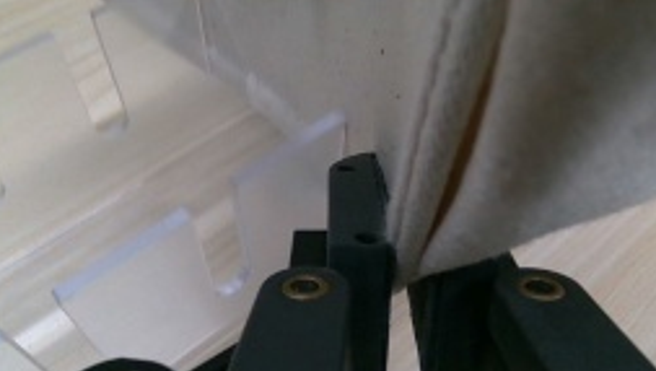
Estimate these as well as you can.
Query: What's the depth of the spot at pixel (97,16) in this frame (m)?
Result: Depth: 0.146 m.
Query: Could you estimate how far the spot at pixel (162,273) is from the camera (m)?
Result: Approximately 0.118 m.
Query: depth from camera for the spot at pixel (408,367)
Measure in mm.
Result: Roughly 162 mm from the viewpoint.
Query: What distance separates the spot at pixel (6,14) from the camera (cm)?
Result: Close to 23.8 cm.
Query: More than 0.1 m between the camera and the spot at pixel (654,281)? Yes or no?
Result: Yes.
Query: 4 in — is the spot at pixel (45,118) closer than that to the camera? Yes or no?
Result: No.
